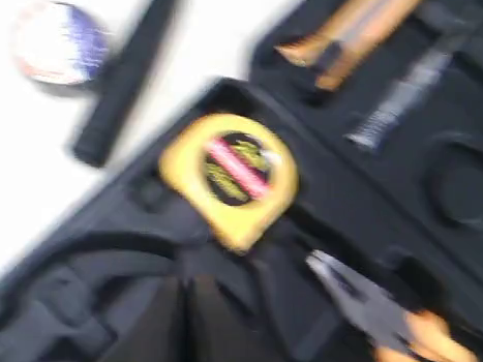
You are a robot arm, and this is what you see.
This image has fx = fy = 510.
**Should someone behind the camera, looking the same way, grab the tape roll with their right or left hand to avoid reaching across their body?**
Left

**Which half of the picture would contain the tape roll, left or right, after a flip that keeps the top and bottom edges where they are?**
Right

